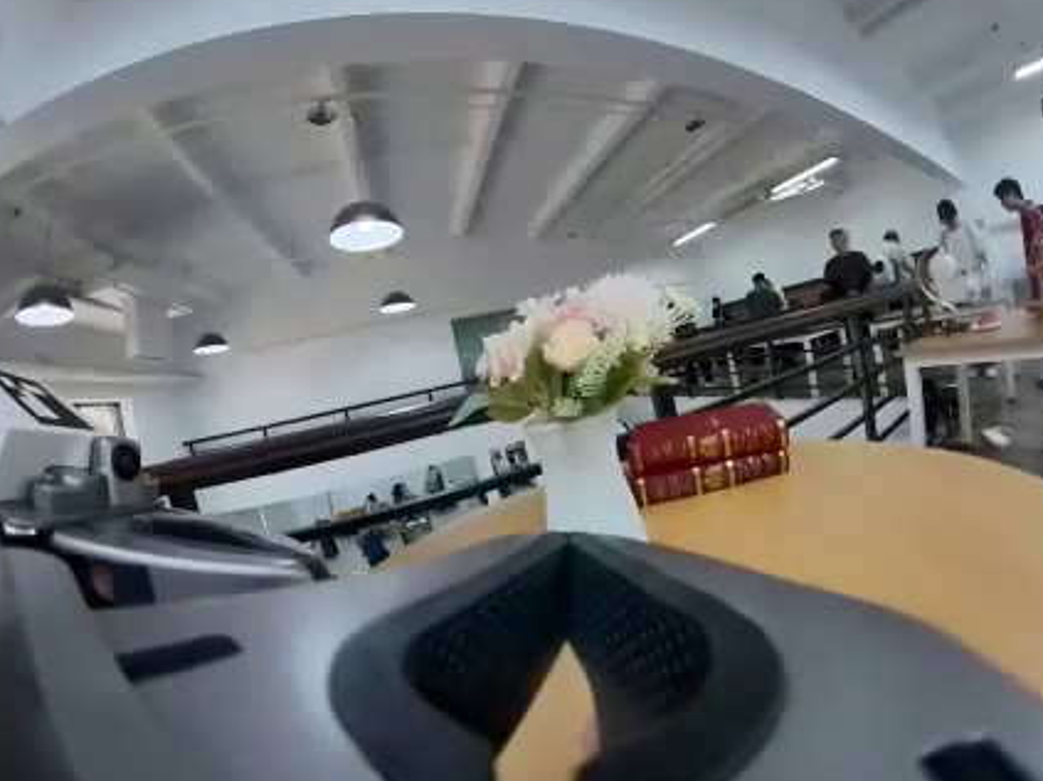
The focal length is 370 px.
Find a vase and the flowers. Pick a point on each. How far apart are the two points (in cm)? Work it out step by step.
Vase: pixel (585, 479), depth ≈ 25.5 cm
Flowers: pixel (580, 343), depth ≈ 22.8 cm
Gap in the image plane ≈ 9.5 cm
Depth gap = 25.5 − 22.8 = 2.7 cm
Straight-line distance = √(gap in the image plane² + depth gap²) = √(9.5² + 2.7²) = 9.9 cm
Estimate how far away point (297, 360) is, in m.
5.032
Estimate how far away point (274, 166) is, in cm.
272.8
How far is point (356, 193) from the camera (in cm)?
360.5
